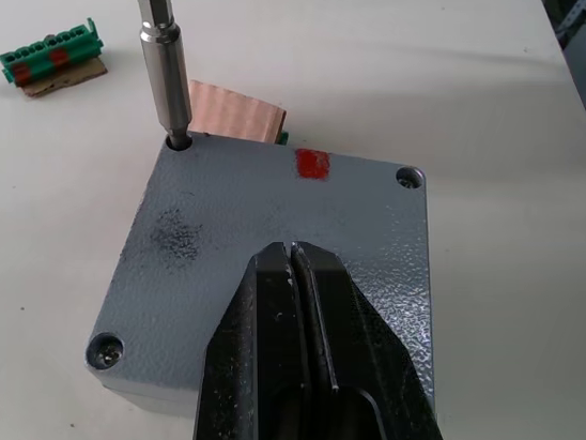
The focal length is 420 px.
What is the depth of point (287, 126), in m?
0.207
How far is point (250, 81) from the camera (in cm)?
22.1
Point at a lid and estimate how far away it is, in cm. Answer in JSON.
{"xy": [270, 236], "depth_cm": 10.6}
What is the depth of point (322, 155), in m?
0.123
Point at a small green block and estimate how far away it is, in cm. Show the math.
Location: (51, 56)
Edges: (4, 74), (98, 35)
Apparent size = sqrt((98 - 4)^2 + (74 - 35)^2) = 102 px
Physical size: about 4.9 cm
Distance = focal length * physical size / apparent size = 420 * 4.9 / 102 = 20.2 cm
